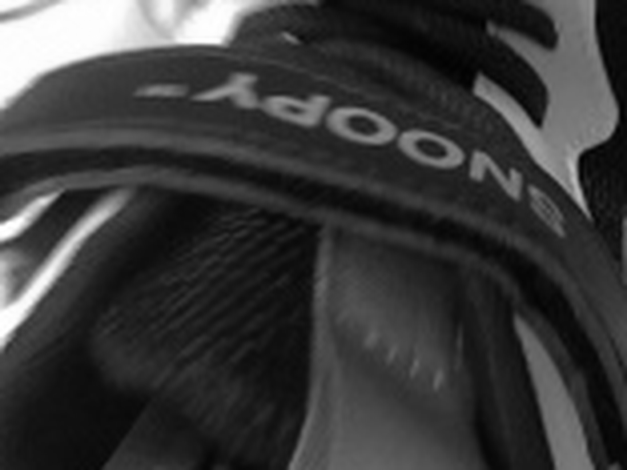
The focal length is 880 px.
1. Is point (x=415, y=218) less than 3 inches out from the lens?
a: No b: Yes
a
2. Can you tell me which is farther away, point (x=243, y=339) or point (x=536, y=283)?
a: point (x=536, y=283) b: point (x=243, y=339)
a
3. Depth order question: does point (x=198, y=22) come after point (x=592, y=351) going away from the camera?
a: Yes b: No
a
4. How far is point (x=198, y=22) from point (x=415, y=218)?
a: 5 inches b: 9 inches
a
